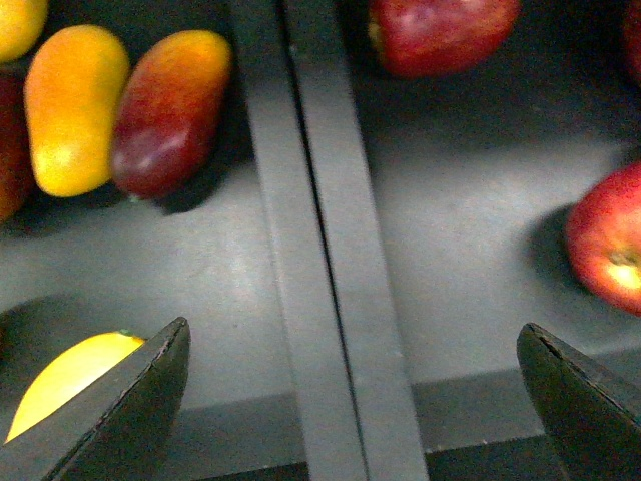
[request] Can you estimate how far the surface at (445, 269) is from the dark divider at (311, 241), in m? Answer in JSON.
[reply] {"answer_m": 0.101}
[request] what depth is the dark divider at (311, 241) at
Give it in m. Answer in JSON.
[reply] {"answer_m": 0.198}
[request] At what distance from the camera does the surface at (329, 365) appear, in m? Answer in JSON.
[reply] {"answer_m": 0.186}
